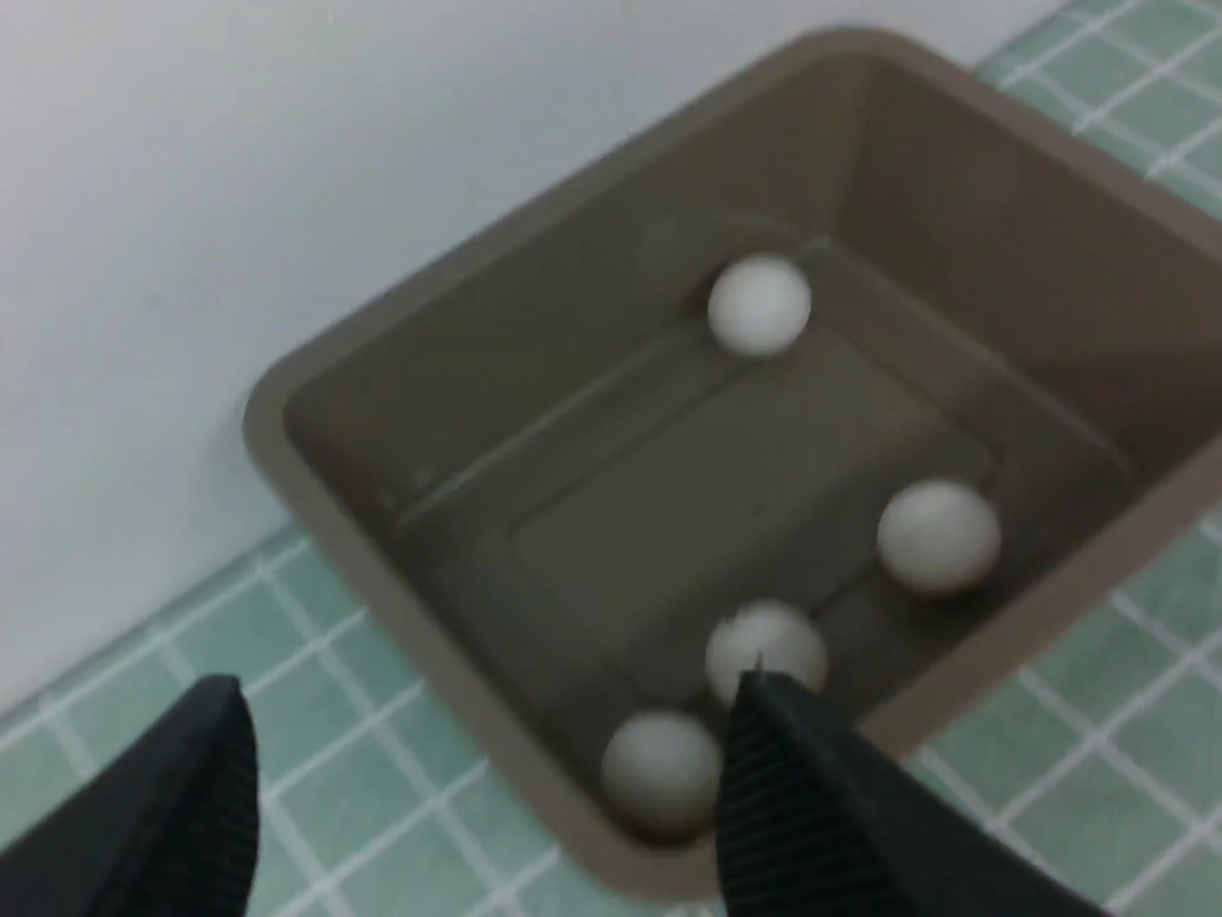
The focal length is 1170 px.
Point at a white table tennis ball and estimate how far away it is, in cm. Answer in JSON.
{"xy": [937, 531], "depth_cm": 42.7}
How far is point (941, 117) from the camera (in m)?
0.445
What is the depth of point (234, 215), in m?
0.336
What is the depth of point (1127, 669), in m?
0.414
